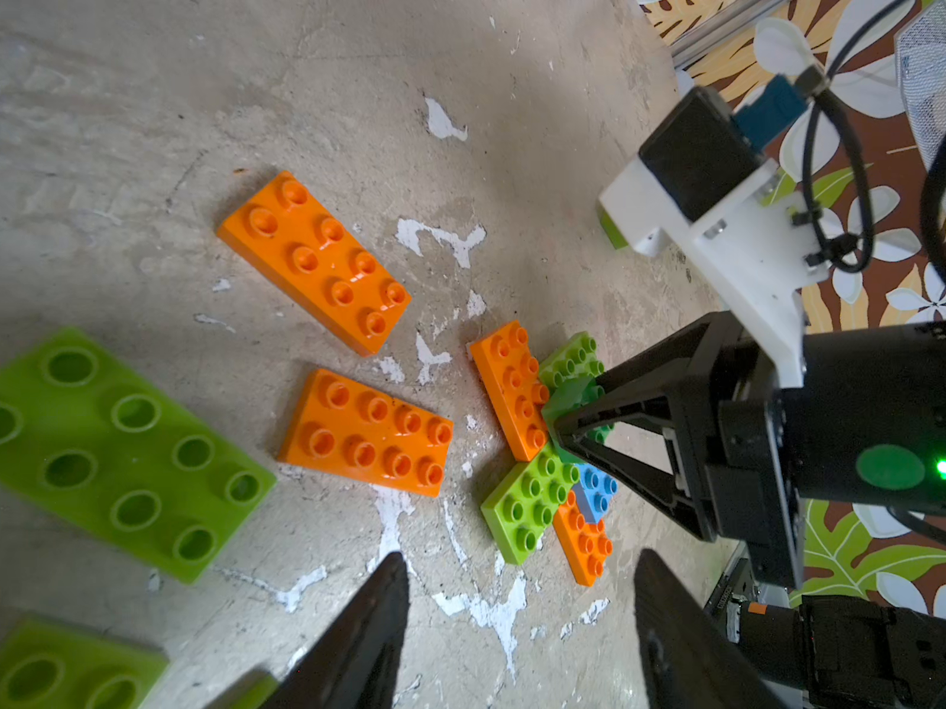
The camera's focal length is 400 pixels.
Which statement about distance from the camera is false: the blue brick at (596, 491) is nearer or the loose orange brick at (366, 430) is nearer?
The blue brick is nearer.

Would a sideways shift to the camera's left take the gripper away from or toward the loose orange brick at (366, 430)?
Toward.

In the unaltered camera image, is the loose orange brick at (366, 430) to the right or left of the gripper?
Left.

